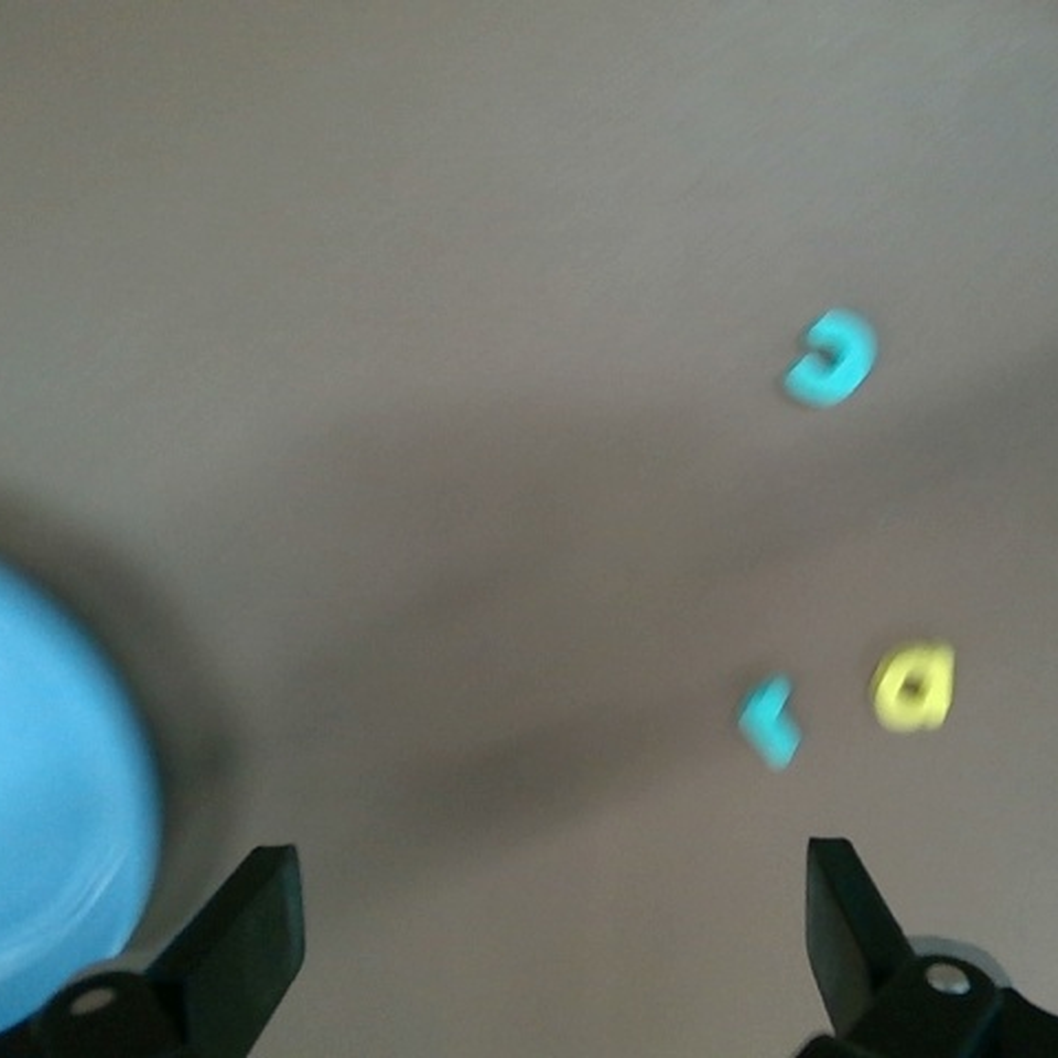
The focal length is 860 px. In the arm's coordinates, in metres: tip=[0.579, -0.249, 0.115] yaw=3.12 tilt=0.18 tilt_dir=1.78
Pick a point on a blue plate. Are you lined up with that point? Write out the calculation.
Blue plate: pixel (29, 794)
Going straight down, the gripper lands at: (565, 623)
Gap right in the picture ≈ -0.182 m
Gap up in the picture ≈ -0.050 m
Picture right, in the arm's axes = (cos(yaw), sin(yaw)) = (cos(3.12), sin(3.12)) = (-1.000, 0.022)
Picture up, in the arm's axes = (-sin(yaw), cos(yaw)) = (-0.022, -1.000)
Move = gap right * picture right + gap up * picture up = -0.182 * (-1.000, 0.022) + (-0.050) * (-0.022, -1.000) = (0.183, 0.046) m
Goal = tip + move = (0.579, -0.249) + (0.183, 0.046) = (0.762, -0.203) m
Length of the move = sqrt(0.183^2 + 0.046^2) = 0.189 m
Lined up (within 0.02 m)? 0.189 >= 0.02, so no
